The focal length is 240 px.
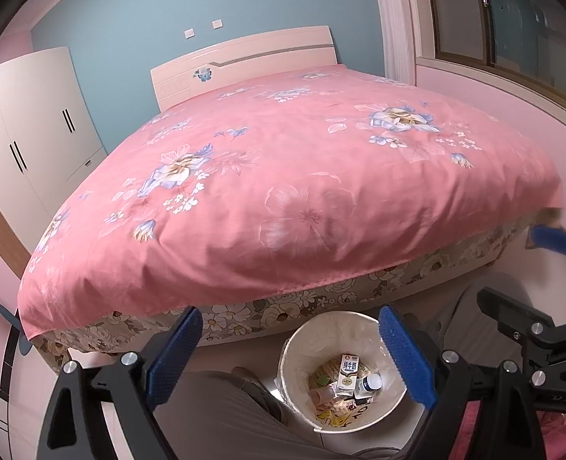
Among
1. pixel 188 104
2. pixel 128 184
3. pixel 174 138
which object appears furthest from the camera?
pixel 188 104

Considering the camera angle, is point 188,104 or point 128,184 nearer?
point 128,184

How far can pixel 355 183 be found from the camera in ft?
1.182

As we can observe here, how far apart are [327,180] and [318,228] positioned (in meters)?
0.079

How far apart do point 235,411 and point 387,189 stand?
394 mm

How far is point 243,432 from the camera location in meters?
0.195

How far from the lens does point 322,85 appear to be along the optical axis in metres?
1.112

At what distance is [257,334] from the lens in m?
0.496

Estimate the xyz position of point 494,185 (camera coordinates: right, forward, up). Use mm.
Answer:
(431, 340, 101)

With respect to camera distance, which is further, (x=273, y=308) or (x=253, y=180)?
(x=273, y=308)

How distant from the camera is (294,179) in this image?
380 millimetres

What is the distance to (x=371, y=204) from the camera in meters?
0.355

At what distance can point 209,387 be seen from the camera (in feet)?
0.891

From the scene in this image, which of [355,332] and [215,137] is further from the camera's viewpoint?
[215,137]

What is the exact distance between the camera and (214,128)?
0.755 m

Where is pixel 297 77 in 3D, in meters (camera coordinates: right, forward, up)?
(0.099, 1.626, 1.225)

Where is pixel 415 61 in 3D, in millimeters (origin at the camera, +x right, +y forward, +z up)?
(1170, 1518, 1569)

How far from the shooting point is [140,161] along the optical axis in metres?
0.725

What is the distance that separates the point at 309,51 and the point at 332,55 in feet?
0.771

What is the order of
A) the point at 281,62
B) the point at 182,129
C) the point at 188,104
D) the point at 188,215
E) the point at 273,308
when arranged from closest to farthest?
the point at 188,215, the point at 273,308, the point at 182,129, the point at 188,104, the point at 281,62

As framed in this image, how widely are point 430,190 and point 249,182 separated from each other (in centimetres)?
31.4

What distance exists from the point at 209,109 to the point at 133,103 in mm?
1490

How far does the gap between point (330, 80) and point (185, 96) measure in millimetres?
1471
